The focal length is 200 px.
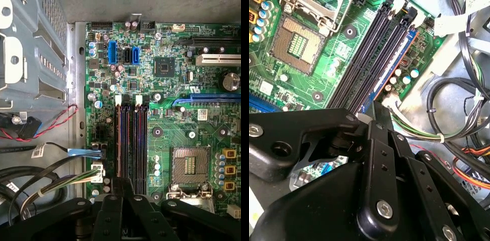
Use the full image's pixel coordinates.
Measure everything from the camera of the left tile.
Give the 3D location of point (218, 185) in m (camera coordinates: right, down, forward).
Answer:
(0.114, 0.076, 0.236)

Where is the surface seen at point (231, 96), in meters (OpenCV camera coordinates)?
(0.120, -0.026, 0.223)

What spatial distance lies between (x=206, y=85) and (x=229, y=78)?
0.079 feet

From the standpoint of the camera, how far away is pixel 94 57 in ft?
0.70

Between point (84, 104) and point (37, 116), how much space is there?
0.179 feet

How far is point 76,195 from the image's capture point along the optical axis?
0.23 metres

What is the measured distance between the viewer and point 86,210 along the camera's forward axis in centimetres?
10.1

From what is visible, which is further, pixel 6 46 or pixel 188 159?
pixel 188 159

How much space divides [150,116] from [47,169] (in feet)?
0.40

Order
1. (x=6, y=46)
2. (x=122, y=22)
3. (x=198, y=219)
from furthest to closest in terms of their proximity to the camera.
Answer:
1. (x=122, y=22)
2. (x=198, y=219)
3. (x=6, y=46)

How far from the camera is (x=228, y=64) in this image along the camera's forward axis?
0.726 ft

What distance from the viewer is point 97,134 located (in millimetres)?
208

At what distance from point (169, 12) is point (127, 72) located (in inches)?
2.81

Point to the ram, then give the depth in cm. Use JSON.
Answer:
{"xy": [120, 145], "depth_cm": 21.2}

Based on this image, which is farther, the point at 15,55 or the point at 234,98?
the point at 234,98

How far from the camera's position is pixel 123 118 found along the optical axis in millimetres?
215

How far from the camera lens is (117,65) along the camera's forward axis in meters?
0.22

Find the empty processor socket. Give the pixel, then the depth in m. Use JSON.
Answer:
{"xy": [189, 168], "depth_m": 0.232}

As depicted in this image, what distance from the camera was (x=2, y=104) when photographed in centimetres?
22.1
